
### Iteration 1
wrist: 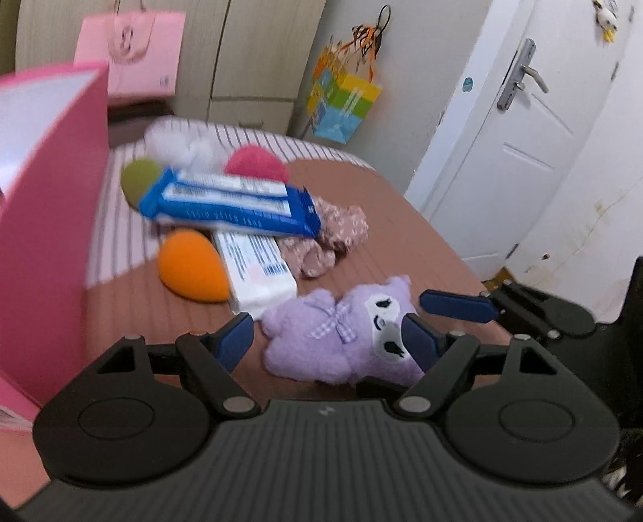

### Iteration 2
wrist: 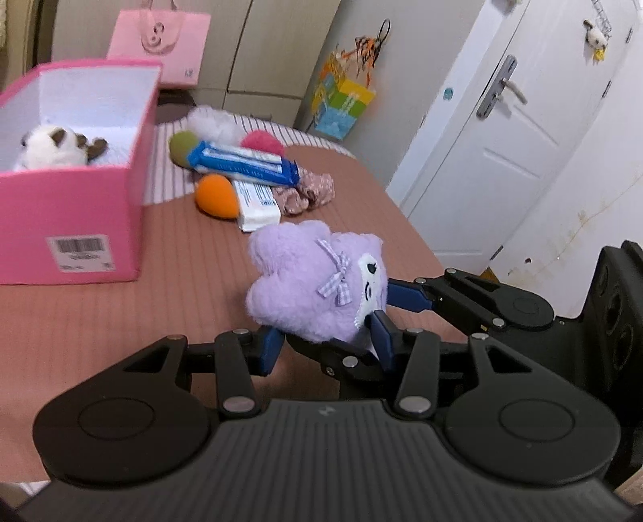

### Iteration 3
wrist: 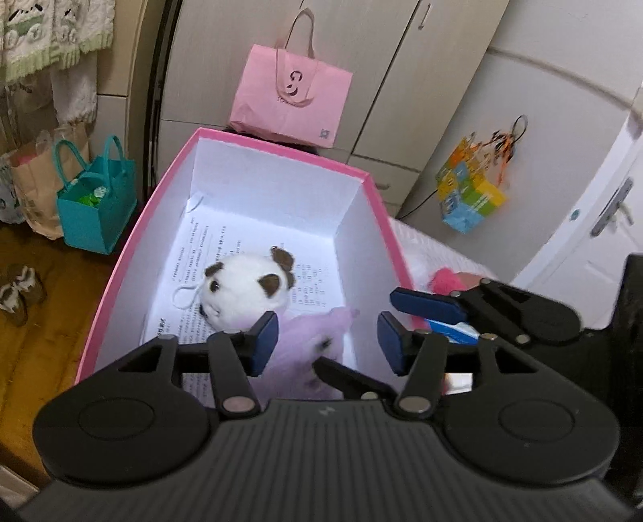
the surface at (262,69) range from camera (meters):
0.730
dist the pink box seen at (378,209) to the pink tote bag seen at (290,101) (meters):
0.629
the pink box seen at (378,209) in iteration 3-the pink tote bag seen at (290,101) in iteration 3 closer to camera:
pink box
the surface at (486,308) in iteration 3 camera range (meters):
0.162
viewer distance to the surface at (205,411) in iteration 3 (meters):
0.056
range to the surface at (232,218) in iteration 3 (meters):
0.362
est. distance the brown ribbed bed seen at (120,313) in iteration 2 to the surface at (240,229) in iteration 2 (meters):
0.149
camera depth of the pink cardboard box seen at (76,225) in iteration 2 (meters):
0.146
